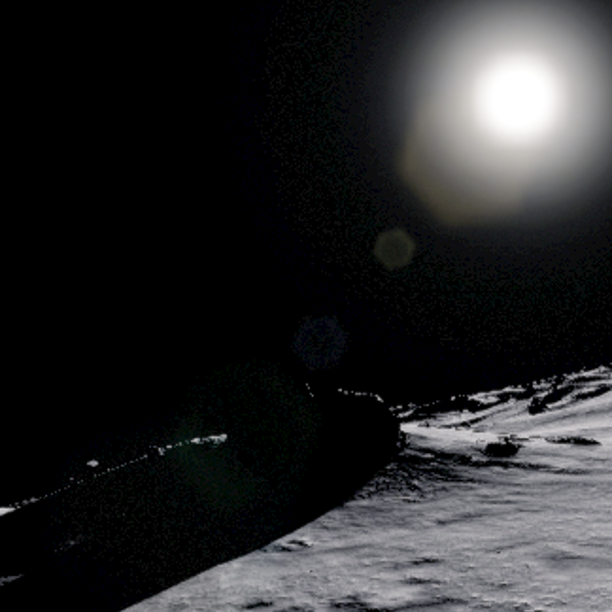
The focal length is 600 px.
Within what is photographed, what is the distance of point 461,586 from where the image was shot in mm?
8587

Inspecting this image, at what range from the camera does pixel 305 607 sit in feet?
29.1

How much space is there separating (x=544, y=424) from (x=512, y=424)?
33.1 ft

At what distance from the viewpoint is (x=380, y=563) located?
34.5 feet

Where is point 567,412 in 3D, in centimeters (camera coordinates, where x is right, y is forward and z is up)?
(2919, 6440, -1206)

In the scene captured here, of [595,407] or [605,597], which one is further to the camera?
[595,407]

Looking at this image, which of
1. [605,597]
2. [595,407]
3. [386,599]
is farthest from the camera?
[595,407]

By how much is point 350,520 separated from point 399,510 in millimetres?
1257

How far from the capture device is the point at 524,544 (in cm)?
1017

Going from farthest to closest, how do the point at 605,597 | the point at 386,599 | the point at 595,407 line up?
the point at 595,407 → the point at 386,599 → the point at 605,597

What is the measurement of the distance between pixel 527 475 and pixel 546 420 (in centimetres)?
4896

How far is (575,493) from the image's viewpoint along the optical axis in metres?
14.0

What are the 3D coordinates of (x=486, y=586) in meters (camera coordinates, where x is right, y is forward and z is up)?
(2.59, 8.40, -3.99)

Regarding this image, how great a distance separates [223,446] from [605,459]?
519 inches

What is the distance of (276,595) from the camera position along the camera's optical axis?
31.8 feet

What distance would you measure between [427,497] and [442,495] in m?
0.40

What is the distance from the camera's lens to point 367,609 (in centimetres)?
834

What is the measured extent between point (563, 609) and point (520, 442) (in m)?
16.6

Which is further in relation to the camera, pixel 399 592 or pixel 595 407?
pixel 595 407

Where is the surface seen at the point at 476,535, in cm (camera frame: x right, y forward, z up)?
(333, 1137, -443)

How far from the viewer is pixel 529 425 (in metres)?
59.4

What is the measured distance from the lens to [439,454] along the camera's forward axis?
2138 cm
